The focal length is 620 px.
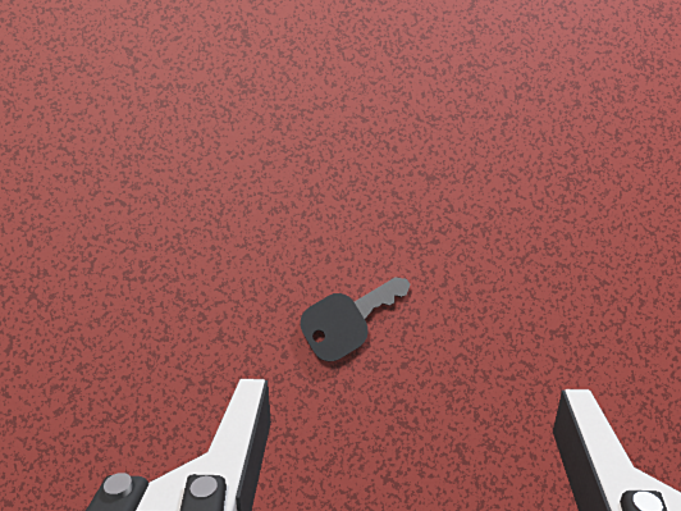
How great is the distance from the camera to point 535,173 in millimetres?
214

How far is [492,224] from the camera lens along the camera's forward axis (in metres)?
0.210

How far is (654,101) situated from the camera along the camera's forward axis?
0.729ft

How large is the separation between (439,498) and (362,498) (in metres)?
0.024

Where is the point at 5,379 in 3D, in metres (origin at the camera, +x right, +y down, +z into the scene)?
(-0.103, 0.038, 0.193)

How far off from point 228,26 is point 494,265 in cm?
12.7

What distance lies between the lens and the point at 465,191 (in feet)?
0.696

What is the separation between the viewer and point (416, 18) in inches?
8.89

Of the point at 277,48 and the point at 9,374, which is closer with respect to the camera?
the point at 9,374

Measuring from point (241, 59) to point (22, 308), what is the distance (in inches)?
4.34

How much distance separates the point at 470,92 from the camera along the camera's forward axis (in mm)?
220

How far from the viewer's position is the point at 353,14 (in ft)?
0.738

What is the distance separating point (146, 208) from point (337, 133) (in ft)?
0.227

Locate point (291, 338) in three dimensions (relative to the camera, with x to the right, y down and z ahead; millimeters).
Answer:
(-16, 27, 199)

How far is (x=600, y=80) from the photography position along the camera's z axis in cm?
22.3
